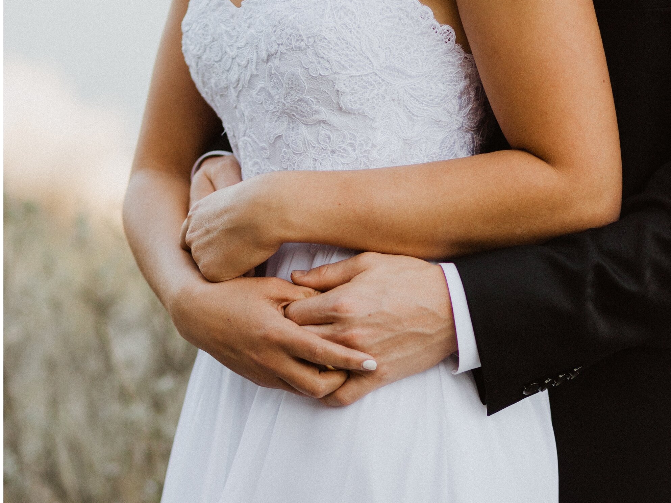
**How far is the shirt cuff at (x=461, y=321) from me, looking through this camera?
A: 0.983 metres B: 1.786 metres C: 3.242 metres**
A

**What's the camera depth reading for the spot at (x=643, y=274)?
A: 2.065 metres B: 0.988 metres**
B

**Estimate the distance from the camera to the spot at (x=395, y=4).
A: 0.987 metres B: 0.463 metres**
A

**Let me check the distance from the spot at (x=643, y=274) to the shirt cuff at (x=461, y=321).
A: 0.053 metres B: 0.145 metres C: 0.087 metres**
B

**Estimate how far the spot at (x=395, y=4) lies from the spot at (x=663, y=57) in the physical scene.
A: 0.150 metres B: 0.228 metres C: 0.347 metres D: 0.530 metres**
B

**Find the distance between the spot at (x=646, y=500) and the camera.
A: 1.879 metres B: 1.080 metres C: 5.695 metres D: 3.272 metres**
B

